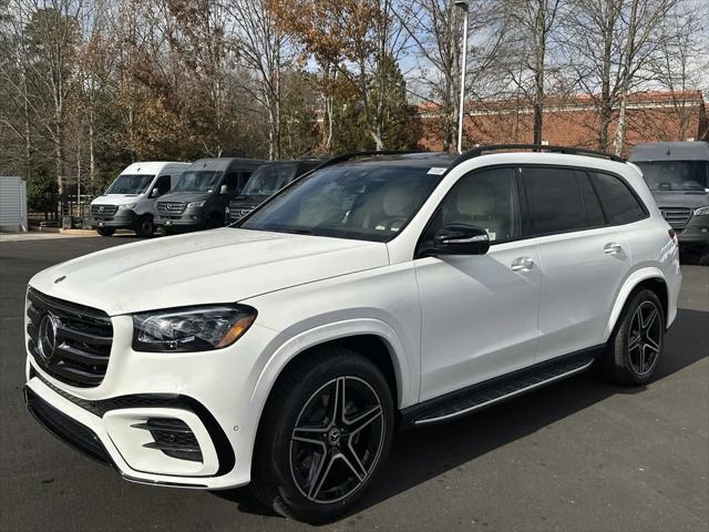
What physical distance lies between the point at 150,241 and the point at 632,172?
3815 millimetres

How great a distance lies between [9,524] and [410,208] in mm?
2500

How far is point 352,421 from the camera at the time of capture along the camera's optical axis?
301cm

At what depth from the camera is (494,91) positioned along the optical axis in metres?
23.8

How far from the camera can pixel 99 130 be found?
27734 mm

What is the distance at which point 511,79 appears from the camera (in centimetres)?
2369

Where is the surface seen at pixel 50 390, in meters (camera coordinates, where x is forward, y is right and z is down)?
(2.98, -1.44, 0.59)

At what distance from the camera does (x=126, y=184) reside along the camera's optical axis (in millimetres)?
20250

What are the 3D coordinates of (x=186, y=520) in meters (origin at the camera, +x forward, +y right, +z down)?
(2.94, -0.79, 1.19)

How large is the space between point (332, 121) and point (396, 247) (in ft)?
104

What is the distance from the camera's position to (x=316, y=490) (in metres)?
2.90

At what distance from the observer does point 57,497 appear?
123 inches

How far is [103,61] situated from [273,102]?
7326 mm

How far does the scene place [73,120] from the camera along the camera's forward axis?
2648 cm

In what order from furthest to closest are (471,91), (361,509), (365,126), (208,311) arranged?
(365,126)
(471,91)
(361,509)
(208,311)

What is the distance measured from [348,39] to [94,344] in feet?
64.1

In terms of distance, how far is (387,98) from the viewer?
24.9 m

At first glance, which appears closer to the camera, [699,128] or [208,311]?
[208,311]

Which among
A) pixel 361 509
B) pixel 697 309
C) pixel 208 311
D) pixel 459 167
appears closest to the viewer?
pixel 208 311

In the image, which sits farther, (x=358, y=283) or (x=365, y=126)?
(x=365, y=126)

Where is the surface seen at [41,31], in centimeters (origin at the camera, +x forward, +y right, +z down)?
(2702, -1348, -1009)

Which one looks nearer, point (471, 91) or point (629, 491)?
point (629, 491)

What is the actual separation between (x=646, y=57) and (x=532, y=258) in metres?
22.8
